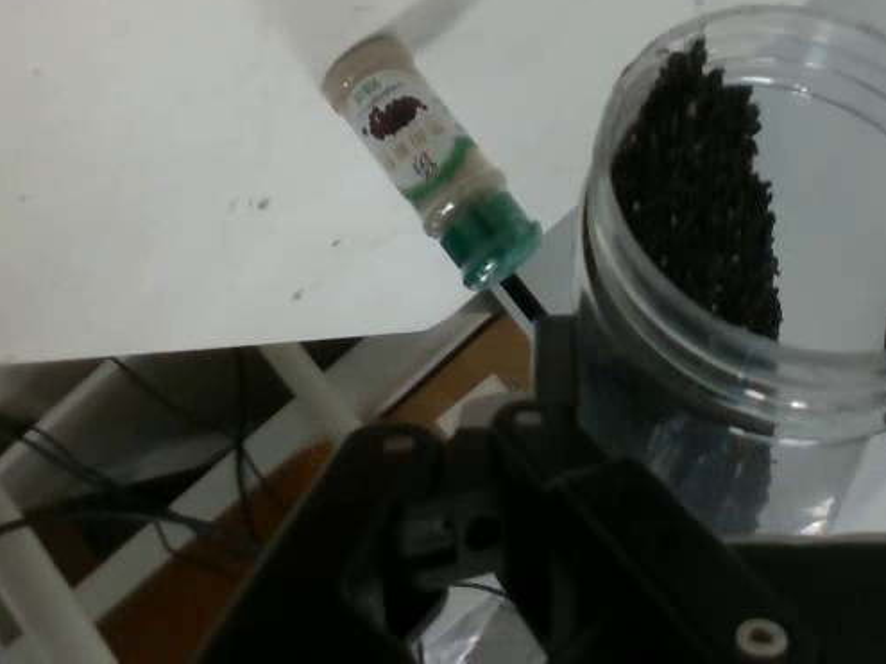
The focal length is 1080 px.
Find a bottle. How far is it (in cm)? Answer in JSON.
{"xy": [464, 203], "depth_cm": 40.3}
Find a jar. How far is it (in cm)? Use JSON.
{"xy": [761, 430], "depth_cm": 15.7}
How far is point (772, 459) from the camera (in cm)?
16.1
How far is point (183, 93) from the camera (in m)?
0.37
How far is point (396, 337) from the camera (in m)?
1.26
